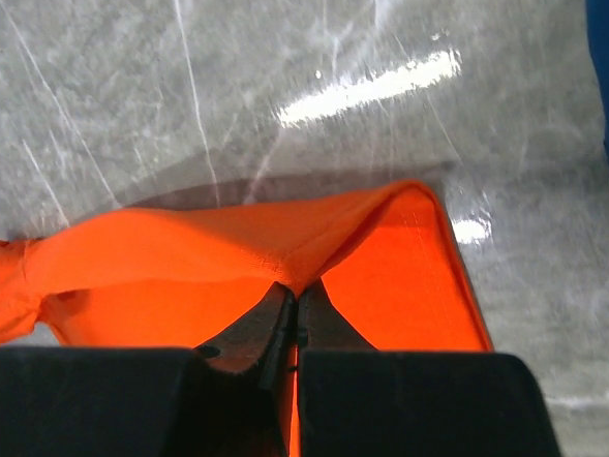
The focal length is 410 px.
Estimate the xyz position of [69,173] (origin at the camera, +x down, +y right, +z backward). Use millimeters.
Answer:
(-50, -211, -369)

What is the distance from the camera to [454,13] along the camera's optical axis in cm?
14.6

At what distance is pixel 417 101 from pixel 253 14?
9.2 cm

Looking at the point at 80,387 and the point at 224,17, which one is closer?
the point at 80,387

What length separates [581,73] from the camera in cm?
13.1

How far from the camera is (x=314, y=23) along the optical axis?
178 mm

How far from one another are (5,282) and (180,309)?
261 mm

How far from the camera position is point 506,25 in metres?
0.138

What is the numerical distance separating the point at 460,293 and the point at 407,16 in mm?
122

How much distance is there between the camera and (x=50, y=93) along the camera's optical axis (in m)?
0.333

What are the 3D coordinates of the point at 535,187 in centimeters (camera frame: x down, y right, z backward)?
(-1.6, 8.9, -15.3)

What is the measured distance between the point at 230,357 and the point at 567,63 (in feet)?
0.464

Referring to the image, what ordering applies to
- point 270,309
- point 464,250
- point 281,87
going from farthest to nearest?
point 281,87 > point 464,250 > point 270,309

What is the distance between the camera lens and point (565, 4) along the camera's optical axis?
127mm

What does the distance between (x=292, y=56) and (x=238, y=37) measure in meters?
0.034

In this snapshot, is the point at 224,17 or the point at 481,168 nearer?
the point at 481,168

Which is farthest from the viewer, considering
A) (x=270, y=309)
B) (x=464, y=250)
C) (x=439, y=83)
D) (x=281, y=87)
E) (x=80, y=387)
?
(x=281, y=87)

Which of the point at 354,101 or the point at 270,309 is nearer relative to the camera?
the point at 270,309

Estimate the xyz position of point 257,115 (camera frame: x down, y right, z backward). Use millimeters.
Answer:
(-61, -25, -218)

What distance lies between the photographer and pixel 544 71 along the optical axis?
5.38 inches

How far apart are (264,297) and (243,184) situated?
143mm

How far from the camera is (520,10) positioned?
0.134 metres

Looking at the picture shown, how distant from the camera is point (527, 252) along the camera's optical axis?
0.164 metres
